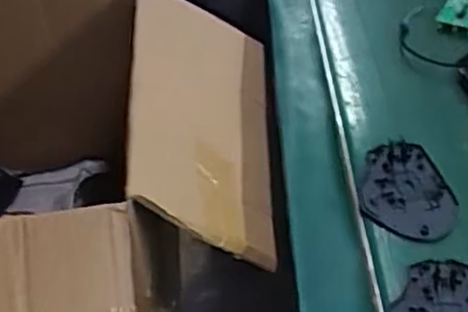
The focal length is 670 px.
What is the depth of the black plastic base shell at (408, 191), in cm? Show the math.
Edges: (409, 142), (409, 240)
Actual size ≈ 8.2 cm
Size in pixels = 240 − 142 = 98 px
Distance from the camera = focal length × actual size / size in pixels = 670 × 8.2 / 98 = 56.1 cm
